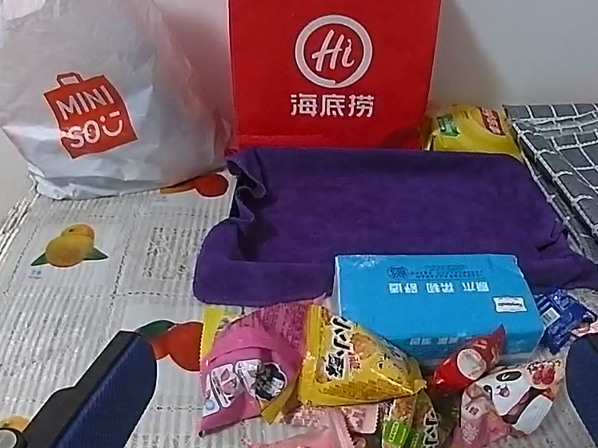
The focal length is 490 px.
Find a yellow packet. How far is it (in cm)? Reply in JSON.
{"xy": [351, 367], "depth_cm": 29.4}
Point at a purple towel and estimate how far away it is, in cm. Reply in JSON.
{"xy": [306, 208], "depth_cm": 53.5}
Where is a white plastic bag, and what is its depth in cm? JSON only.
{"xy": [92, 89], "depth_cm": 44.6}
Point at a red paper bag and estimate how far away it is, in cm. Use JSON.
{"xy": [332, 24], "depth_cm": 50.4}
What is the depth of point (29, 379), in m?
0.314
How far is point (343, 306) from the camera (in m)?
0.350
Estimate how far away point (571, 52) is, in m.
0.697
